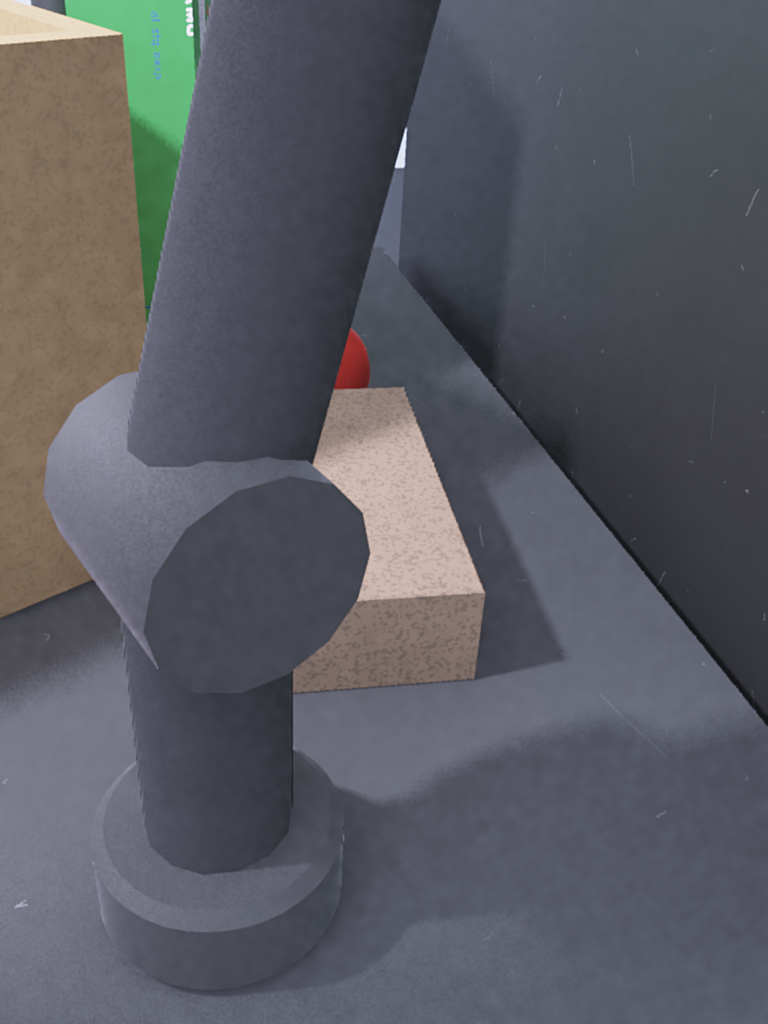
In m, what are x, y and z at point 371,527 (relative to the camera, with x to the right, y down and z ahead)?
(-0.005, 0.006, 0.432)

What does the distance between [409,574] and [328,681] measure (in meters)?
0.053

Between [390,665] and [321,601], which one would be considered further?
[390,665]

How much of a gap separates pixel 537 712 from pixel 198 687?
0.202 meters

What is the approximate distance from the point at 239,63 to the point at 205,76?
0.035 feet

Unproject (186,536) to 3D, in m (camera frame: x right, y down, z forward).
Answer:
(-0.041, 0.005, 0.218)

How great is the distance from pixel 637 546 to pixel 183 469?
35.3cm

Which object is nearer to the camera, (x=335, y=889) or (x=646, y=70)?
(x=335, y=889)

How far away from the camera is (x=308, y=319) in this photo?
0.725 feet

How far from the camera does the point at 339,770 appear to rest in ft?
1.250

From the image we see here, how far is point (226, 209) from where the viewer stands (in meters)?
0.210

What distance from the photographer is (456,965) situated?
31.8cm

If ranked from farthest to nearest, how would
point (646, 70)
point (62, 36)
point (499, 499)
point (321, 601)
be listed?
1. point (499, 499)
2. point (646, 70)
3. point (62, 36)
4. point (321, 601)

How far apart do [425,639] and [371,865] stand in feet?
0.306

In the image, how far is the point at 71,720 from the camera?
395 millimetres

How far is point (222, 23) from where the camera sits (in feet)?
0.664

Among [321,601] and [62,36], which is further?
[62,36]

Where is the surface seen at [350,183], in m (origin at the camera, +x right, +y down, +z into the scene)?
(-0.007, -0.066, 0.210)

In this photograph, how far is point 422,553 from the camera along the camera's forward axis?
41.8 cm

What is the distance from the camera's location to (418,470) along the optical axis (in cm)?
47.2

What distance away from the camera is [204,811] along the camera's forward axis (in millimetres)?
285

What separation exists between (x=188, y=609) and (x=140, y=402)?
0.048m

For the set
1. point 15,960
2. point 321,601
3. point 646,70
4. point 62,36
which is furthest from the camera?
point 646,70
